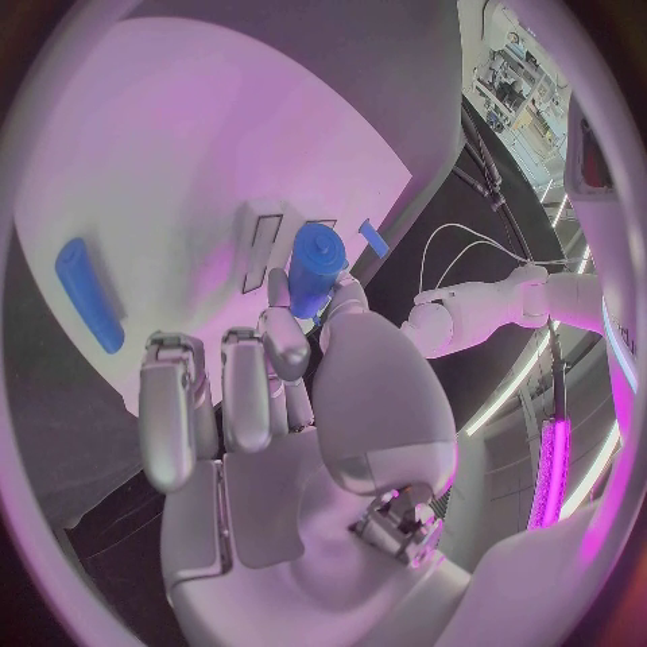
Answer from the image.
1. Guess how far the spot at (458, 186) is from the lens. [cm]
45
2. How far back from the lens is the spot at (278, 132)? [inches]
3
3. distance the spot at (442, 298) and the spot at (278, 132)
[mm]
350
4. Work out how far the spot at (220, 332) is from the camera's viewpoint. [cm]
16
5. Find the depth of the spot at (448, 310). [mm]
286
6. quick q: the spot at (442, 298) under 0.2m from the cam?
No
